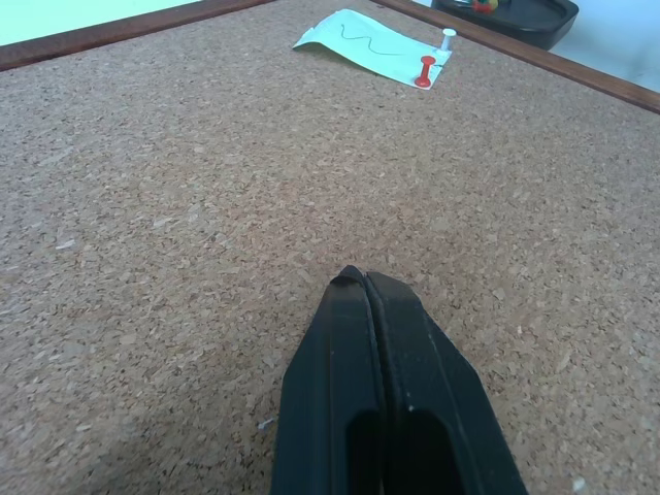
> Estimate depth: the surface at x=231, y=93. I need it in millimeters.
170 millimeters.
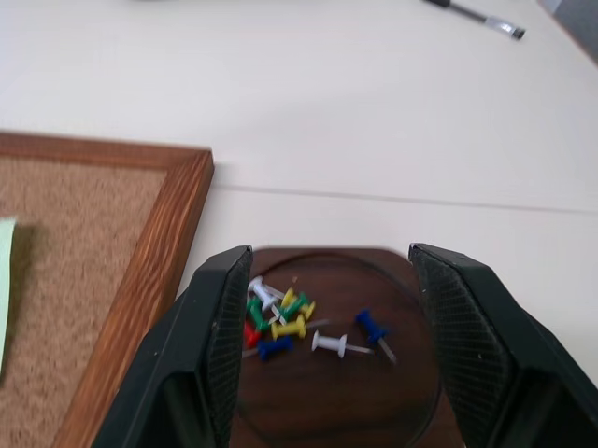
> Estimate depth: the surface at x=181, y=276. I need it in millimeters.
166 millimeters.
